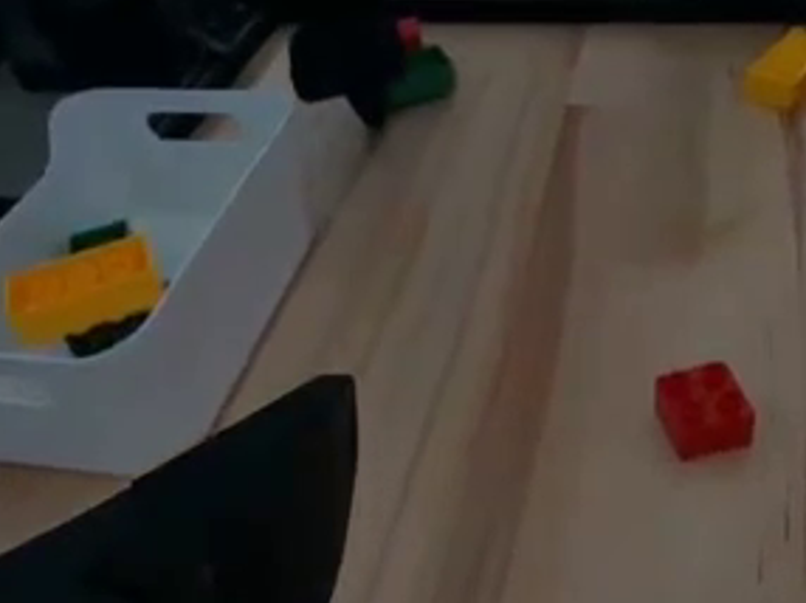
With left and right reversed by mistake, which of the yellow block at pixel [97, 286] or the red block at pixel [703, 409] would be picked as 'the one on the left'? the red block
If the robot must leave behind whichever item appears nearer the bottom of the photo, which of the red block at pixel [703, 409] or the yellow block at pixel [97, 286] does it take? the yellow block
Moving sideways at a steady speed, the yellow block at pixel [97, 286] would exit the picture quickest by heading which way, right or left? left
